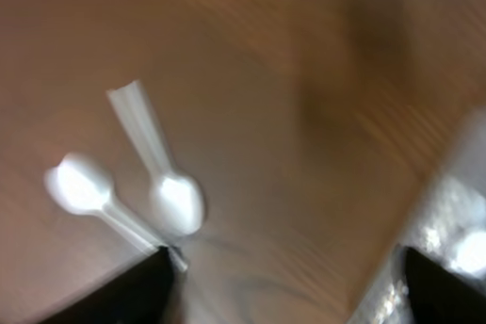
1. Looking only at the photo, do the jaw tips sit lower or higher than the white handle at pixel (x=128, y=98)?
The jaw tips are lower in the photo.
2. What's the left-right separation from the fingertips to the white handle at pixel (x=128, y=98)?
The lateral move that lines the hand up with the white handle at pixel (x=128, y=98) is 16.5 cm to the left.
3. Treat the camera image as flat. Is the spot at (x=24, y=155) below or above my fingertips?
In the camera image, the spot at (x=24, y=155) is above the fingertips.
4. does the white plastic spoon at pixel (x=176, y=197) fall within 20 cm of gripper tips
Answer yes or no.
no
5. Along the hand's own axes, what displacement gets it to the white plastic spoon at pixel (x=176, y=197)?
Measured from the fingertips in the gripper's frame, the white plastic spoon at pixel (x=176, y=197) lies 11.4 cm to the left, 11.0 cm down and 19.9 cm forward.
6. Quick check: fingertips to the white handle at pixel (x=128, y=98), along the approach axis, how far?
The fingertips would draw even with the white handle at pixel (x=128, y=98) after a forward move of 24.3 cm.
